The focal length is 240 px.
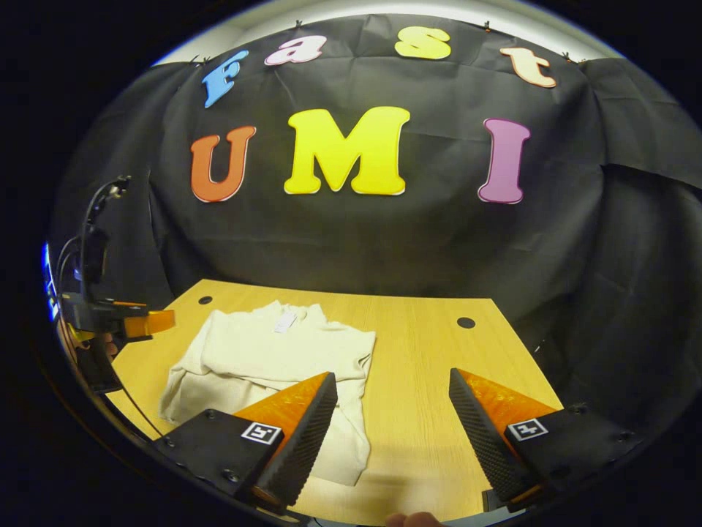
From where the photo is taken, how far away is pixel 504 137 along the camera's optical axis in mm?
526

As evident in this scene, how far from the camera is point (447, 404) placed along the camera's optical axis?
34.4 cm

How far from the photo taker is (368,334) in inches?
22.61

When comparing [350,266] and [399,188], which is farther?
[350,266]

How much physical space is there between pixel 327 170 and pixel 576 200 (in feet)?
2.94

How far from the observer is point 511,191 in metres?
0.59

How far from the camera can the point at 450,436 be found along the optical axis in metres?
0.27

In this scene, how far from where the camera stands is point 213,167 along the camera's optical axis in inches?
27.61

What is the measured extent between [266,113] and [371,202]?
0.54m

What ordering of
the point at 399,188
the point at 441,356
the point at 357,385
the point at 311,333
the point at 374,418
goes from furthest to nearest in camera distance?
1. the point at 399,188
2. the point at 311,333
3. the point at 441,356
4. the point at 357,385
5. the point at 374,418

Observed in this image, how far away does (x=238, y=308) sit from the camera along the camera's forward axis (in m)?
0.69

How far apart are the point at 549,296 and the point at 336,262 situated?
0.86 meters

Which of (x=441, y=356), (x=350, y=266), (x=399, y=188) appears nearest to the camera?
(x=441, y=356)

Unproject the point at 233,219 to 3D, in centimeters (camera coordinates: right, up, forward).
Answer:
(-43.2, 17.7, 76.5)

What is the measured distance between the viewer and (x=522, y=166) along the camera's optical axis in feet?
1.79

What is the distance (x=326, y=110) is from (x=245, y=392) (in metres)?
0.88

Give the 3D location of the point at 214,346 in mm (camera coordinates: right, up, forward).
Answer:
(-334, -213, 455)

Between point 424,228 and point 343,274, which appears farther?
point 343,274

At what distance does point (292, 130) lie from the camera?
637mm

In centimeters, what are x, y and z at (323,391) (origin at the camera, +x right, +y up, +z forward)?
(-1.9, -8.4, 11.8)

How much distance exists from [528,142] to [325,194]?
70.5cm

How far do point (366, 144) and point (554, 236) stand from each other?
0.75 metres

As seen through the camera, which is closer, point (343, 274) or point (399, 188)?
point (399, 188)
